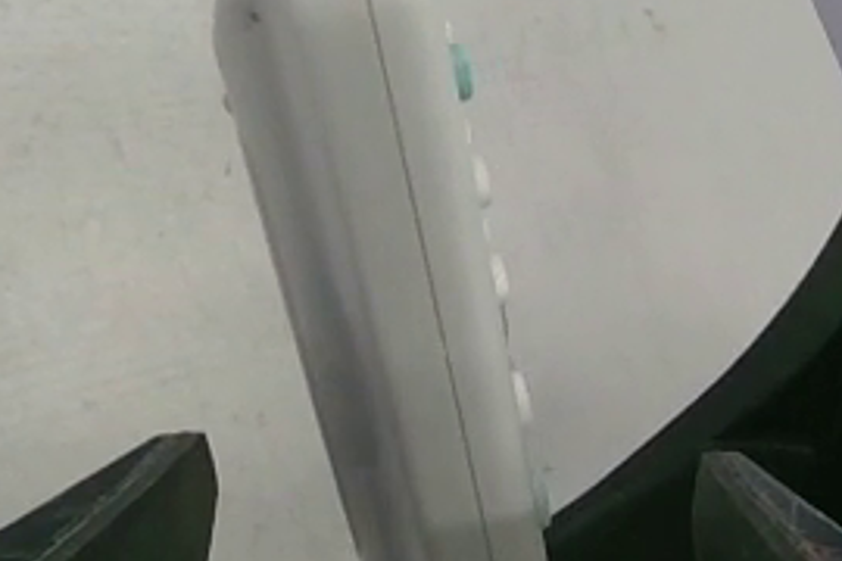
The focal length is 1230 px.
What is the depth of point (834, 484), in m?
0.206
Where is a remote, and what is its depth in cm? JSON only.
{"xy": [347, 70], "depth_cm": 10.6}
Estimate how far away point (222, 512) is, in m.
0.328
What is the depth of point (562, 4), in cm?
52.8
